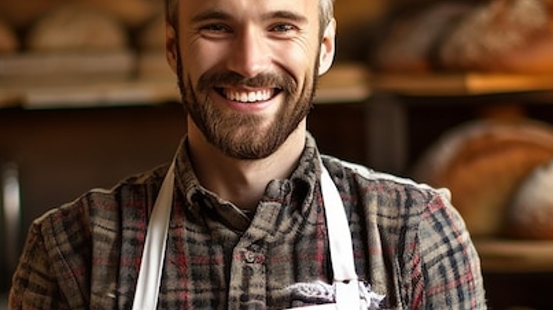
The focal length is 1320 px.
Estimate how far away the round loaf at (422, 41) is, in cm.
335.4
